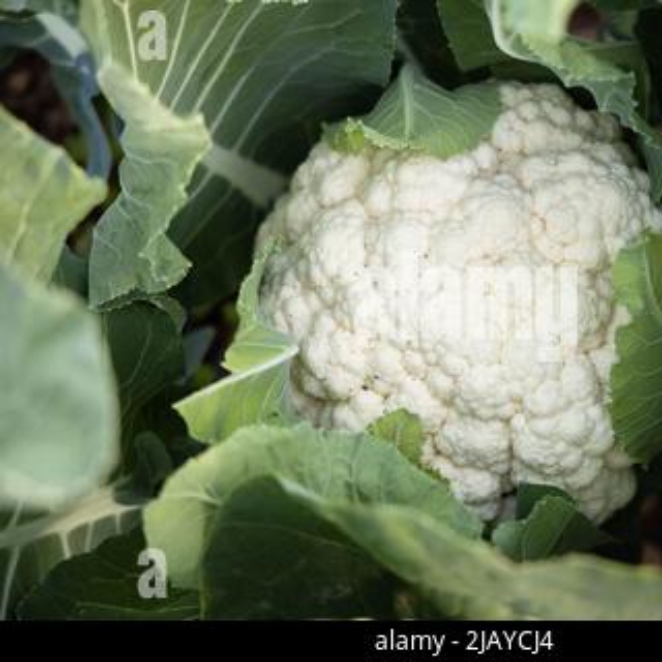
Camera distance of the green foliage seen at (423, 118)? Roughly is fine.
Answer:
0.89 meters
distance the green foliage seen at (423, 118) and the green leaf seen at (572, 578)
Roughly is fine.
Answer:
0.23 meters
